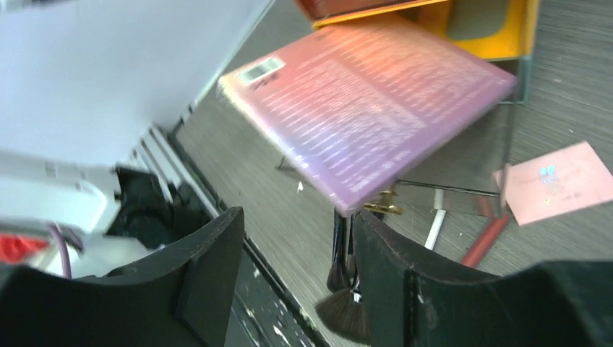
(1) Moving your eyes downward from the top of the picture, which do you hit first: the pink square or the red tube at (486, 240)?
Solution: the pink square
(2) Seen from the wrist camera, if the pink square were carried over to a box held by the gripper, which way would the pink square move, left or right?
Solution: left
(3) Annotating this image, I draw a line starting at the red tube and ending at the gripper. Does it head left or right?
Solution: left
